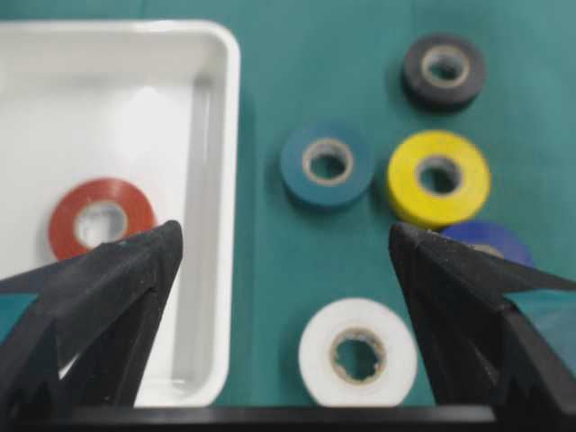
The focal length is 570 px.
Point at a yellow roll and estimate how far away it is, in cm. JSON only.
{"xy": [445, 150], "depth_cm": 43.3}
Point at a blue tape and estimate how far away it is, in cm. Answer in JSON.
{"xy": [309, 191], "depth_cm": 42.1}
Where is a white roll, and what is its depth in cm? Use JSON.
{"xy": [363, 319], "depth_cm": 38.1}
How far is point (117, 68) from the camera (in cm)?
47.6
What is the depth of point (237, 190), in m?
0.442
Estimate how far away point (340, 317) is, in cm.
38.2
